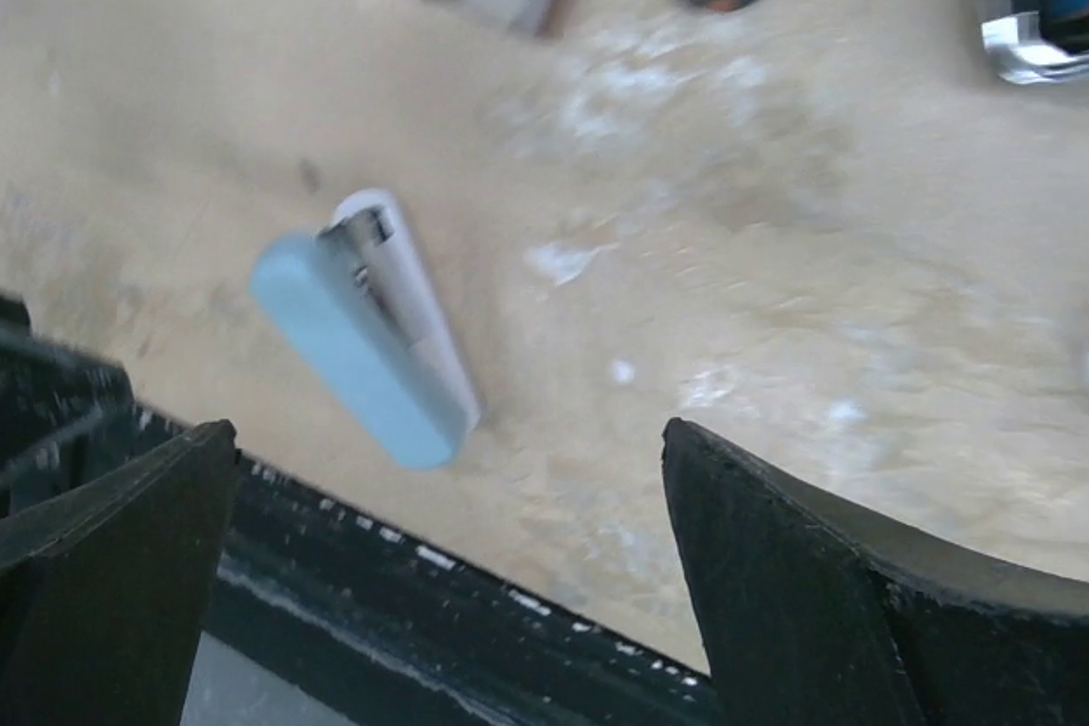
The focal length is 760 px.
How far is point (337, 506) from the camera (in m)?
0.352
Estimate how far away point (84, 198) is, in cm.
36.9
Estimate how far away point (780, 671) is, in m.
0.096
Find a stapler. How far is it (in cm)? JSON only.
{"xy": [342, 288], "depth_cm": 24.7}
